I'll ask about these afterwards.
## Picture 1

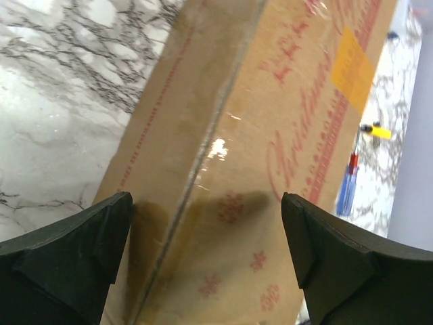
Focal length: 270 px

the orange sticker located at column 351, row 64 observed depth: 0.19 meters
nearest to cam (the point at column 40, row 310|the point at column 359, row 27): The point at column 40, row 310
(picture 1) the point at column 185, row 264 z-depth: 0.13 meters
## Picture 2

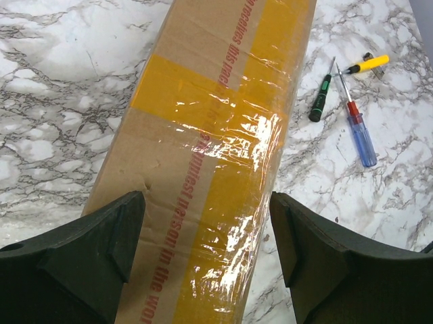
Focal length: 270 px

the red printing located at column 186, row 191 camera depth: 0.18 meters
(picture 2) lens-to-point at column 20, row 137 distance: 0.26 meters
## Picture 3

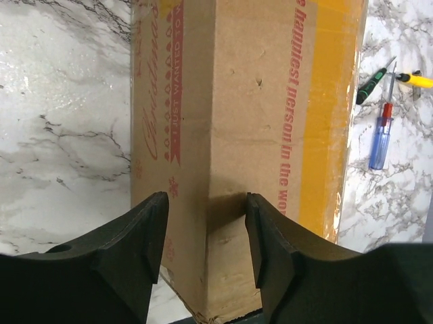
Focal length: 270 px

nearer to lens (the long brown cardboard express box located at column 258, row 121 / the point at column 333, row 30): The long brown cardboard express box located at column 258, row 121
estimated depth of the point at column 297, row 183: 0.17 meters
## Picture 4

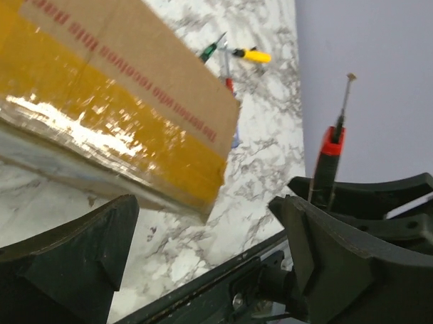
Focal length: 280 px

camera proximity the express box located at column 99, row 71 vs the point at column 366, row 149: The express box located at column 99, row 71
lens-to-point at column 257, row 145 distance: 0.57 meters
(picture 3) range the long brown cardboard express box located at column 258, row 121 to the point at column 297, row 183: 0.05 meters
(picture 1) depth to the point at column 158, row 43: 0.23 meters
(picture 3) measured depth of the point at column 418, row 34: 0.51 meters
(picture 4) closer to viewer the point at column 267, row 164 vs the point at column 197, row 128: The point at column 197, row 128
